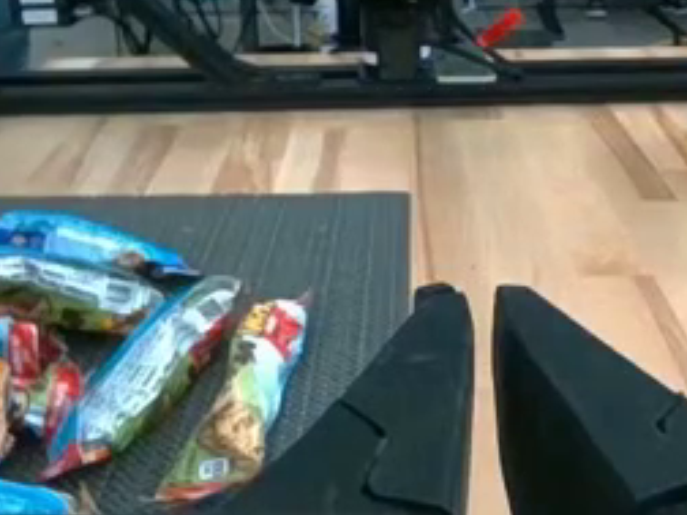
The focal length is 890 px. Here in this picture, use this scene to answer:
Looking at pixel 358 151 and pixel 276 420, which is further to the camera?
pixel 358 151

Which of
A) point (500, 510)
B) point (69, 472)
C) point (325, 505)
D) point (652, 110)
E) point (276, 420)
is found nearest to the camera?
point (325, 505)

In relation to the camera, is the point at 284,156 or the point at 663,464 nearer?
the point at 663,464

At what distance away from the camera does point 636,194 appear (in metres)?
0.568

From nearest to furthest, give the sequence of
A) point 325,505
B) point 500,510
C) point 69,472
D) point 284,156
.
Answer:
1. point 325,505
2. point 500,510
3. point 69,472
4. point 284,156

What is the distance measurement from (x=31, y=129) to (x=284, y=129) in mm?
210

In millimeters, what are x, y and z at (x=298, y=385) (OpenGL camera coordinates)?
(-19, -56, -402)

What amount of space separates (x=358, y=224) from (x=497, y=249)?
0.288 feet

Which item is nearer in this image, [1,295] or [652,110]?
[1,295]

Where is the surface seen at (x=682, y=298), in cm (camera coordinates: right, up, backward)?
(17.6, -2.1, -45.0)

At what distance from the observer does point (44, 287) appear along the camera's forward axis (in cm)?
39.9

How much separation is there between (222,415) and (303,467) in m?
0.286

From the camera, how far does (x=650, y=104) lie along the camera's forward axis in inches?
28.70

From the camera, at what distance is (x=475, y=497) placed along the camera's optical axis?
33.3cm

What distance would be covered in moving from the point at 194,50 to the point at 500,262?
364 millimetres

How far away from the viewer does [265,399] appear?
1.177ft

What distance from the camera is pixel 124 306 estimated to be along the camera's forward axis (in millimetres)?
423

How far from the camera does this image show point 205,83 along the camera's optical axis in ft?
2.509

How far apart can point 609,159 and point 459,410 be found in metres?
0.585

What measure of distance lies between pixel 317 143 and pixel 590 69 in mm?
273

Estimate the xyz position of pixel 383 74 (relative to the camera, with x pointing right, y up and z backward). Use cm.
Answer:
(3.5, 15.6, -74.7)

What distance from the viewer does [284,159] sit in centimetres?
65.1

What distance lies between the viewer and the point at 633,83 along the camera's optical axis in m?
0.740
